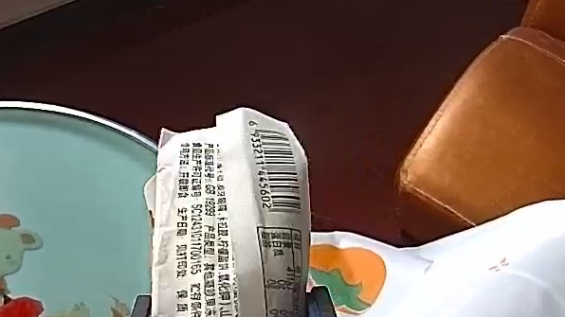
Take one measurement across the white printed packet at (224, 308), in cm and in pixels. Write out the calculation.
Real size: about 3.0 cm
Edges: (152, 312), (304, 305)
Size in the image = sqrt((304 - 152)^2 + (312 - 305)^2) = 152 px
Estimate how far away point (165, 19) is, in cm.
160.5
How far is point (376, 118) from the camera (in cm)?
139.7
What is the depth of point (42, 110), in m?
0.276
